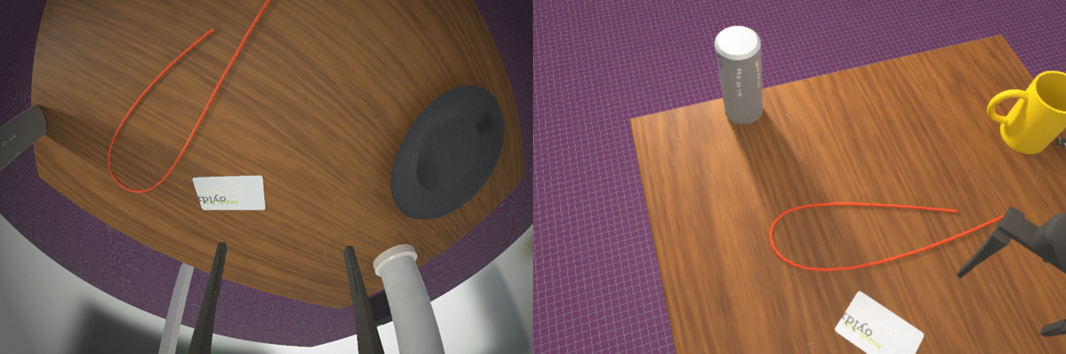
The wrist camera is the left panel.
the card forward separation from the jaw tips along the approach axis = 12 centimeters
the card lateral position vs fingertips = left: 6 centimeters
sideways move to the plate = right: 21 centimeters
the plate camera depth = 22 centimeters
